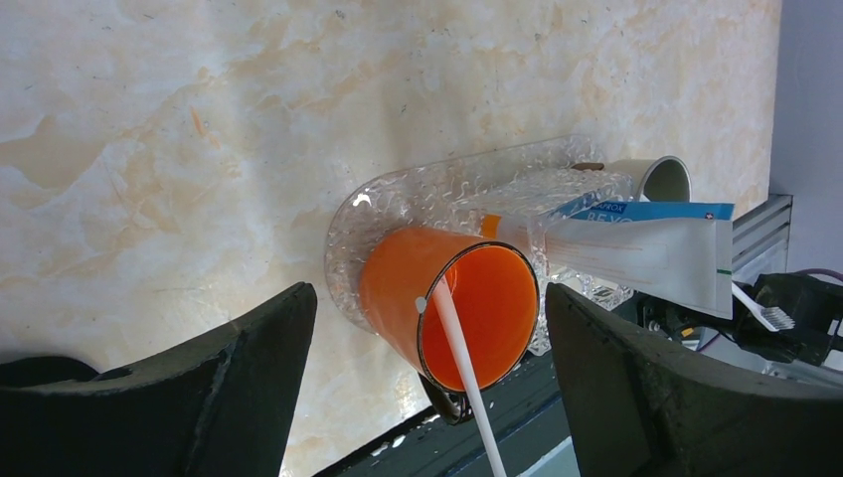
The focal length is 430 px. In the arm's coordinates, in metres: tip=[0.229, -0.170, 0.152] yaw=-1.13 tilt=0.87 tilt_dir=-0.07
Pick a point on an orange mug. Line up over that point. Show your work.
Orange mug: pixel (398, 288)
Going straight down, the gripper lands at: (313, 241)
Offset right in the image ≈ 0.030 m
Offset up in the image ≈ -0.021 m
Image right, in the arm's axes = (cos(yaw), sin(yaw)) = (cos(-1.13), sin(-1.13)) = (0.427, -0.904)
Image up, in the arm's axes = (-sin(yaw), cos(yaw)) = (0.904, 0.427)
Move = offset right × image right + offset up × image up = 0.030 × (0.427, -0.904) + (-0.021) × (0.904, 0.427) = (-0.006, -0.036) m
New position = tip + move = (0.229, -0.170) + (-0.006, -0.036) = (0.223, -0.206) m
Distance to move = √((-0.006)² + (-0.036)²) = 0.036 m
Lined up before moving (within 0.02 m)? 0.036 ≥ 0.02, so no
